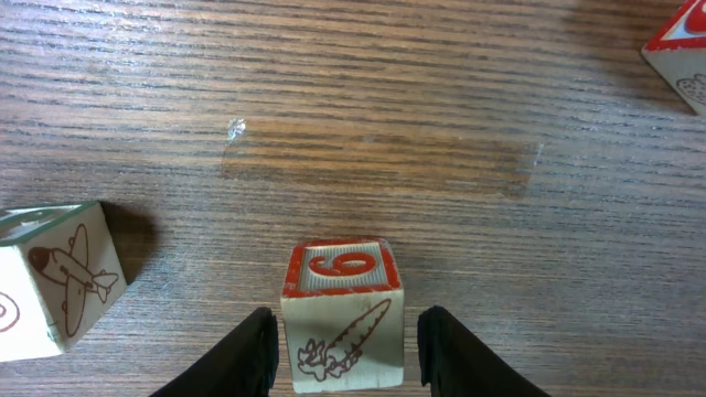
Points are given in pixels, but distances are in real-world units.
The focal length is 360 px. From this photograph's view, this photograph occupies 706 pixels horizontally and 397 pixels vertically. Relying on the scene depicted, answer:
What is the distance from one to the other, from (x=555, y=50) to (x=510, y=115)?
0.02 metres

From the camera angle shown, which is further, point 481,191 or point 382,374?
point 481,191

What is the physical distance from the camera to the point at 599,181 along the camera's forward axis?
0.11m

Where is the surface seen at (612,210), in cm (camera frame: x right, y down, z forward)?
(8.4, 0.3, 11.5)

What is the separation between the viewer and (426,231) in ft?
0.37

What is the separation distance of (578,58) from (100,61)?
0.13 m

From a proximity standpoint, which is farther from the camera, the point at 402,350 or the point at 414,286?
the point at 414,286

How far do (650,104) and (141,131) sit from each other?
0.15m

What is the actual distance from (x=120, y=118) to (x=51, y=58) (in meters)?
0.02

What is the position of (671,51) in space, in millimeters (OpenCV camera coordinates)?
(80, -38, 90)

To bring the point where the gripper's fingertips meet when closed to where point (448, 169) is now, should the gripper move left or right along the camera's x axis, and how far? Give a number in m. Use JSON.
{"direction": "right", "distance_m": 0.029}

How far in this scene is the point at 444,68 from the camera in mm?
98

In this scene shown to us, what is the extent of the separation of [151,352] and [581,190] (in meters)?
0.15

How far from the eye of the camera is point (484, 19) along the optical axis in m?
0.09

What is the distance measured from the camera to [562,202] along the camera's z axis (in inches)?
4.46

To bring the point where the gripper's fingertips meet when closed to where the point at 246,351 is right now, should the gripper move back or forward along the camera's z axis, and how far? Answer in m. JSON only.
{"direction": "back", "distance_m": 0.024}

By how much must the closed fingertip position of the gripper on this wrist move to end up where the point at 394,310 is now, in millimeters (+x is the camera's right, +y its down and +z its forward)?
(11, -7, -9)

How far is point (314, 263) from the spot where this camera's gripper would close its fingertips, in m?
0.02

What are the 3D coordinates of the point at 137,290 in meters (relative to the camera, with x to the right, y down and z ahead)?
(-0.071, 0.030, 0.116)

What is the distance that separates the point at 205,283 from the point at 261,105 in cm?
6.1

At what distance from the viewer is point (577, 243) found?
118mm

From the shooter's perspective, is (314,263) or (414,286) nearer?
(314,263)

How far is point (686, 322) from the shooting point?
132mm

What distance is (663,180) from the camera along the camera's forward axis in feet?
0.37

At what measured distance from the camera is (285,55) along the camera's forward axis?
0.312ft
